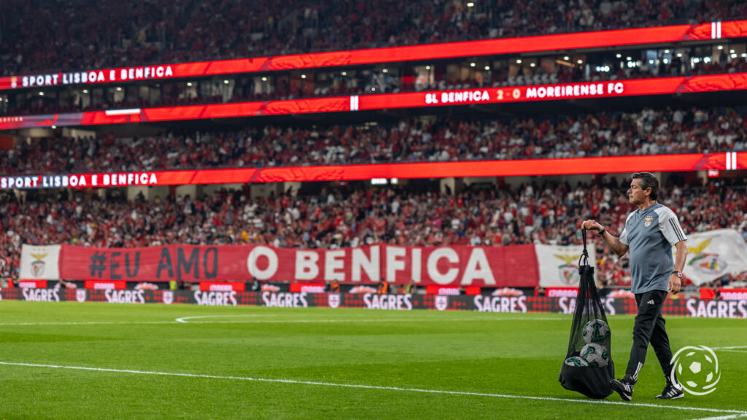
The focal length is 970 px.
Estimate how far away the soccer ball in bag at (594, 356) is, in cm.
968.0
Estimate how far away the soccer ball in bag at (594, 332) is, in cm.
985.9
